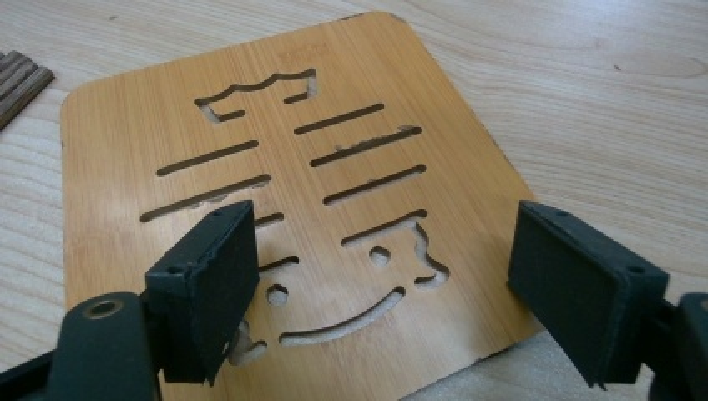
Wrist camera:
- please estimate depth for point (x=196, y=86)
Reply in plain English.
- By my estimate, point (x=196, y=86) is 0.137m from the camera.
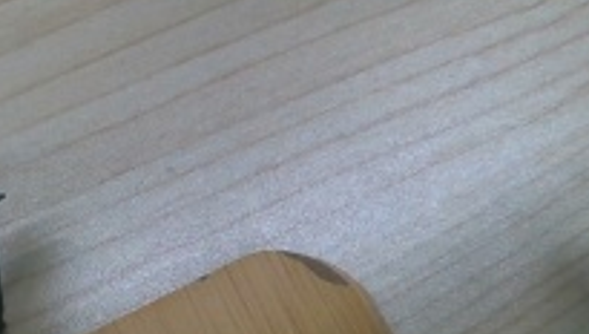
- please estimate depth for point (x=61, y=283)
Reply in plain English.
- By my estimate, point (x=61, y=283) is 0.096m from the camera.
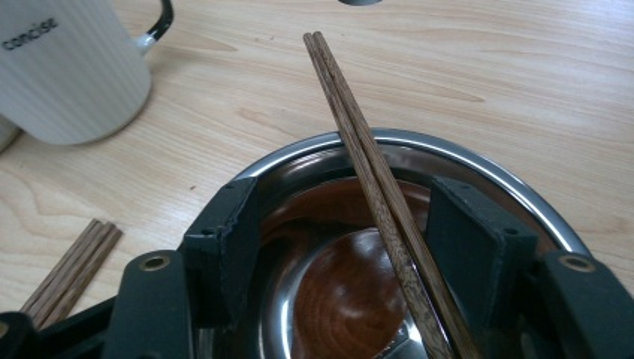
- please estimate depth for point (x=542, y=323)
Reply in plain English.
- By my estimate, point (x=542, y=323) is 0.062m from the camera.
